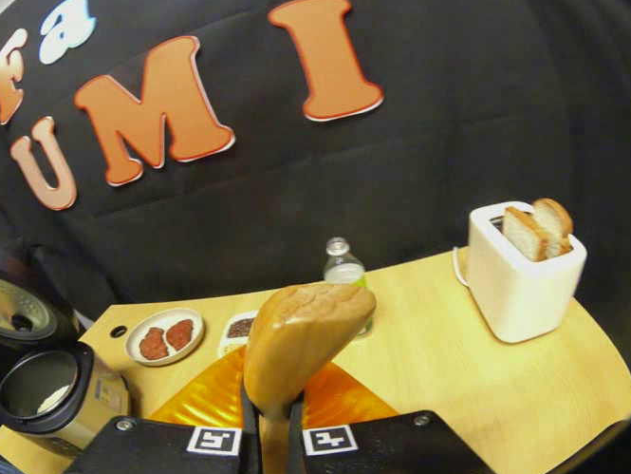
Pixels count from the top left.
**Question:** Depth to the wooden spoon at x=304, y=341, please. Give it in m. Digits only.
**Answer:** 0.085

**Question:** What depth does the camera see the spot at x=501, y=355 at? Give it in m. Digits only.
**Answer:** 0.352

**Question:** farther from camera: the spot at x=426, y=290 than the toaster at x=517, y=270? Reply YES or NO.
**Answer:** YES.

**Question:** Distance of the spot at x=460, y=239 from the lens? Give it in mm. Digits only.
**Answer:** 682

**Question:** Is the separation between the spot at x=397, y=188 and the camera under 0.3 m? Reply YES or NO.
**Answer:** NO.

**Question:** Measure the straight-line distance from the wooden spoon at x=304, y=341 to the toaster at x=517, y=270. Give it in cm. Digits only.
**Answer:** 34.3

